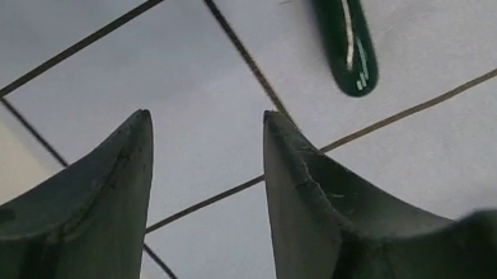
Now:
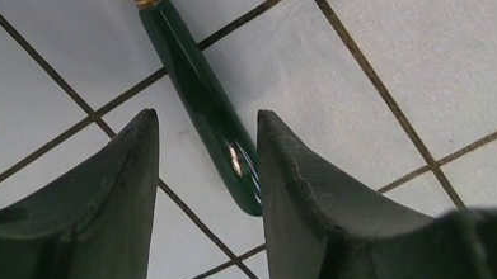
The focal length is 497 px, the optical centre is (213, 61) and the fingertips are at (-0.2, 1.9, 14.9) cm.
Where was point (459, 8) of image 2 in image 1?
out of view
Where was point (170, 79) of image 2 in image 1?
out of view
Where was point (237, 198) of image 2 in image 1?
[337, 78]
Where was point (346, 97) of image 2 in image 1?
out of view
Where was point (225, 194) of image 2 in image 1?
[322, 76]
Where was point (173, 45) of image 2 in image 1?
out of view
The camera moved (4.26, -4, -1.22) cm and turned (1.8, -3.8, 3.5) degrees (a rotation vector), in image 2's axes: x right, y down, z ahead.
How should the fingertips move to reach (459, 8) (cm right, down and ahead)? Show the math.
In image 1: out of view, so can't triangulate
Estimated depth ≈ 14.4 cm
Right of the camera = (x - centre x) × depth / focal length = (459 - 213) × 14.4 / 497 = 7.1 cm
Down from the camera = (y - centre y) × depth / focal length = (8 - 61) × 14.4 / 497 = -1.5 cm
From the fingertips = (right, down, depth) - fingertips = (7.1, -1.5, 14.4) - (-0.2, 1.9, 14.9) = (7.3, -3.4, -0.5) cm
Between the fingers? no
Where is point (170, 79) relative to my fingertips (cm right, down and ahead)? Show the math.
In image 1: out of view, so can't triangulate
Estimated depth ≈ 15.1 cm
Right of the camera = (x - centre x) × depth / focal length = (170 - 213) × 15.1 / 497 = -1.3 cm
Down from the camera = (y - centre y) × depth / focal length = (79 - 61) × 15.1 / 497 = 0.5 cm
From the fingertips = (right, down, depth) - fingertips = (-1.3, 0.5, 15.1) - (-0.2, 1.9, 14.9) = (-1.1, -1.4, 0.2) cm
Between the fingers? maybe
